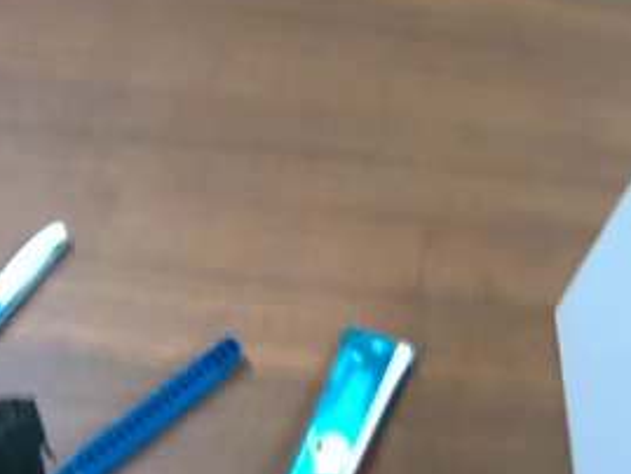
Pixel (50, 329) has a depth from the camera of 35.6 cm.
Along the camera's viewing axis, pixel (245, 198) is 42.1 cm out.
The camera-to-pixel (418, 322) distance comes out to 38.0 cm.
